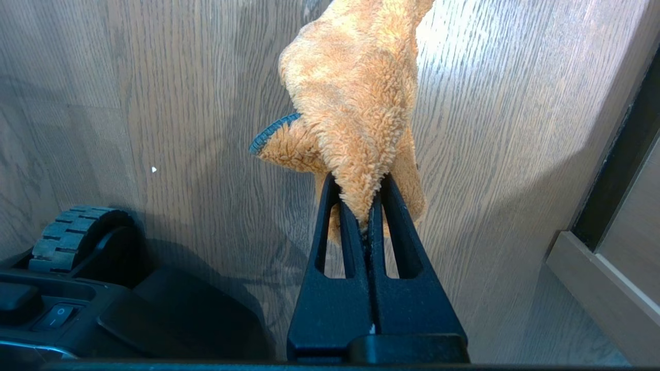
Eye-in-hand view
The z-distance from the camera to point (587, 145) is 0.426 metres.
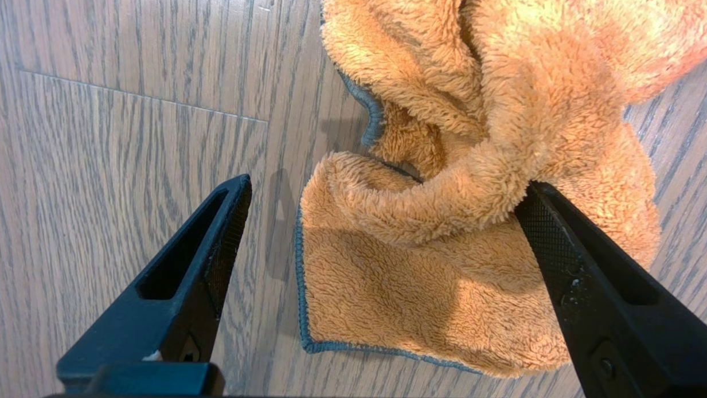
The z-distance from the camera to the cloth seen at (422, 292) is 0.149 metres.
